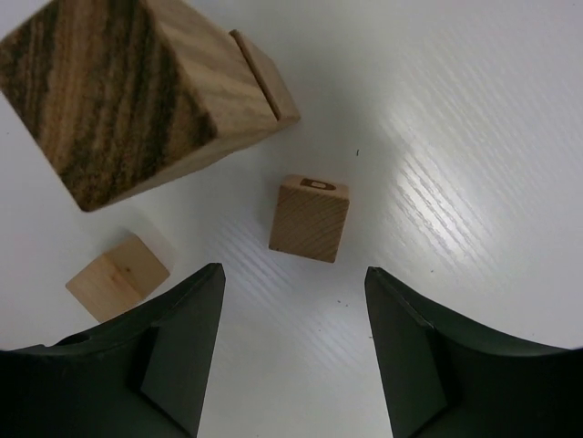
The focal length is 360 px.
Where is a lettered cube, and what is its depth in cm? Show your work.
Pixel: (310, 220)
Edge pixels: (275, 210), (343, 225)
Size in the image = √((343 - 275)² + (225 - 210)²) = 70 px
Physical size ≈ 2.9 cm
Depth = focal length × physical size / size in the image = 360 × 2.9 / 70 = 14.9 cm
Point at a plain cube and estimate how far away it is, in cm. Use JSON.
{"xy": [119, 276], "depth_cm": 16.9}
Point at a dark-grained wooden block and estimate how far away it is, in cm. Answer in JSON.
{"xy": [119, 91], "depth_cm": 5.6}
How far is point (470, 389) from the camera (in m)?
0.060
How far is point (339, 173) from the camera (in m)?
0.173
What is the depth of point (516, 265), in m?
0.176
